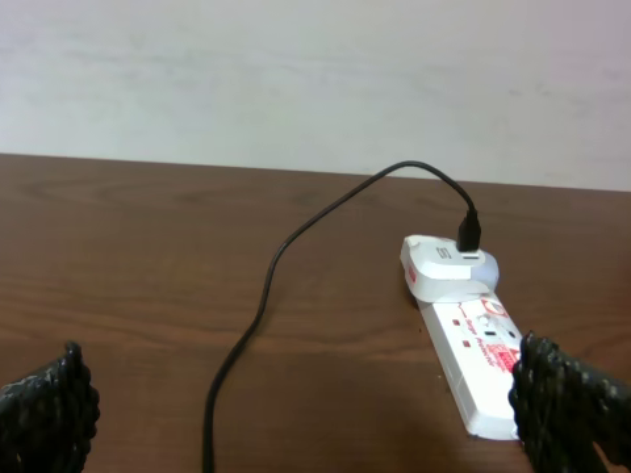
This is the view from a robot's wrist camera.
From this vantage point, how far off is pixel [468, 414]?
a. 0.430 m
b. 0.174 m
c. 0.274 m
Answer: c
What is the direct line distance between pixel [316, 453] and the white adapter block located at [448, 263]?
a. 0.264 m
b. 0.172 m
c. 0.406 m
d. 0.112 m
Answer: b
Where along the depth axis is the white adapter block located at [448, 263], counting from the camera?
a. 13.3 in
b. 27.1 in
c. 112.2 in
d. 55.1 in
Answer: a
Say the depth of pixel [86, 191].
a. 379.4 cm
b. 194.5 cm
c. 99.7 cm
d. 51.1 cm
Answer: d
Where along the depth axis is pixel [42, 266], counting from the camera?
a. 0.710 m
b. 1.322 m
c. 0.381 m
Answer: c
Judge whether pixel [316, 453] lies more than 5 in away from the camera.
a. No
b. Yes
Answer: b
